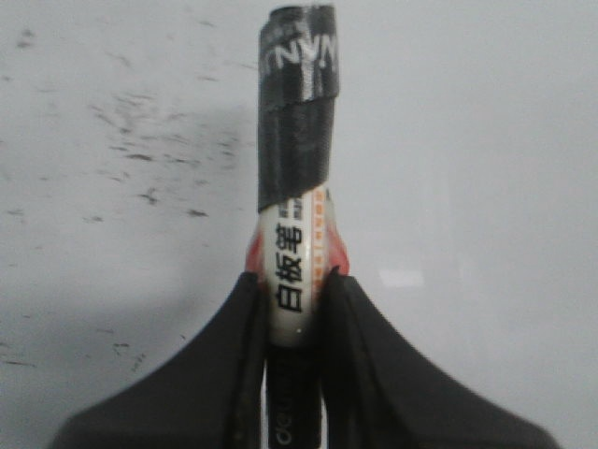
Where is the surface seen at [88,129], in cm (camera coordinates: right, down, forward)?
(-7.8, -2.7, 17.1)

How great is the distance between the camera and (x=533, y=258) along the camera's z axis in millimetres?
226

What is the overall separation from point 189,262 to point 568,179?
0.174 metres

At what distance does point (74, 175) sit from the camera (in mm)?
178

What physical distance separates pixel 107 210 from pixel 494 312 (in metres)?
0.194

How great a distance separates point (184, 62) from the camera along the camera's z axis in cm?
16.5

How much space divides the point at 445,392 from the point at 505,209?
162mm

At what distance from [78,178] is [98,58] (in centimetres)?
4.7

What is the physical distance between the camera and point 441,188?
20.2 cm

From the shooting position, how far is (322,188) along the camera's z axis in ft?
0.343

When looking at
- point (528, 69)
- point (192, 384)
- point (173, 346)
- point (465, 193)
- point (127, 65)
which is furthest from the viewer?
point (173, 346)

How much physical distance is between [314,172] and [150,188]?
105mm

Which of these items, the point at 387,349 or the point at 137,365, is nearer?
the point at 387,349

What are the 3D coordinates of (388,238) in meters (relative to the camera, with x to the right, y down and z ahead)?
(0.041, 0.016, 0.211)

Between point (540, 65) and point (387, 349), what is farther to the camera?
point (540, 65)

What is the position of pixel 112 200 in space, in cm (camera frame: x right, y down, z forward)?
(-7.5, -0.1, 18.5)

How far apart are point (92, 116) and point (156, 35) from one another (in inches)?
1.51

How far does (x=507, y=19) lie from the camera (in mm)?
173

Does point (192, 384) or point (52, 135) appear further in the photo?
point (52, 135)

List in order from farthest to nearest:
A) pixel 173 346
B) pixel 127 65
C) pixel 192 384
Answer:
pixel 173 346 > pixel 127 65 > pixel 192 384

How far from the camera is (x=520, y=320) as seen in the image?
0.244 meters

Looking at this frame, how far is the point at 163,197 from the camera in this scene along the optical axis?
0.188 m

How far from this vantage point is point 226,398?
0.202 ft
